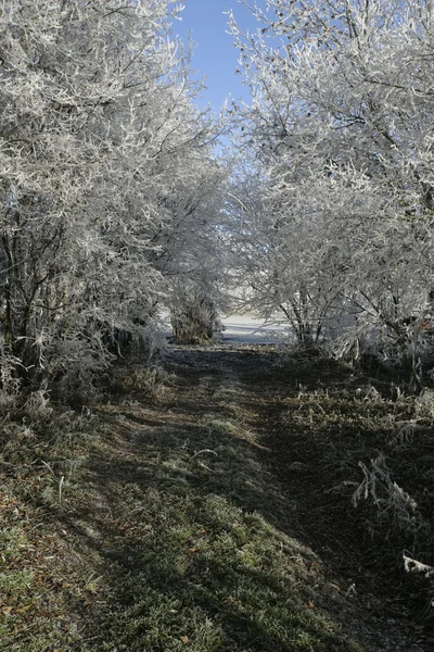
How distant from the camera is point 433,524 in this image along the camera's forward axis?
4.62 metres

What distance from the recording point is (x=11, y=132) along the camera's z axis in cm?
526

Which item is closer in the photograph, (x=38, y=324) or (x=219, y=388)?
(x=38, y=324)

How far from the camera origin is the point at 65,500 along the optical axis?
14.9ft

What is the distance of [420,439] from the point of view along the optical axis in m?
6.42

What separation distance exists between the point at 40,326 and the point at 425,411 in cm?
536

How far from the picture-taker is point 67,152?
502 cm

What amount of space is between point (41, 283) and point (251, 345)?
546 inches

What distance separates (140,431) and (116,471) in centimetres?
142

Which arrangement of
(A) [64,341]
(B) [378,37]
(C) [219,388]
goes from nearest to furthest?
1. (B) [378,37]
2. (A) [64,341]
3. (C) [219,388]

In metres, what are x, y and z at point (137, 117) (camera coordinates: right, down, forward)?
(-1.17, -3.06, 7.67)

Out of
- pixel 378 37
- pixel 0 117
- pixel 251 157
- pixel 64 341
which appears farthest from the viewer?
pixel 251 157

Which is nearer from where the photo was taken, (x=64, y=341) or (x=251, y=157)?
(x=64, y=341)

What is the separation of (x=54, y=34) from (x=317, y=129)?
11.3 feet

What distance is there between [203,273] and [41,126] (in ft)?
21.3

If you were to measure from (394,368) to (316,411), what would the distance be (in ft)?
13.9

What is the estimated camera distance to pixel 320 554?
4.37m

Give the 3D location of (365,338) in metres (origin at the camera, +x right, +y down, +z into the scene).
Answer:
(2.69, 0.23, 9.47)

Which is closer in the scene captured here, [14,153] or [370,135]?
[14,153]

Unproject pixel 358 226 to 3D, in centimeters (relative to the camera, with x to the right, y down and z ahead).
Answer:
(159, -111, 585)

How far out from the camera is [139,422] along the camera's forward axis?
7.33 metres

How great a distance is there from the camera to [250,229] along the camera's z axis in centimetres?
1277

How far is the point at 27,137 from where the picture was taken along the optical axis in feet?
17.2
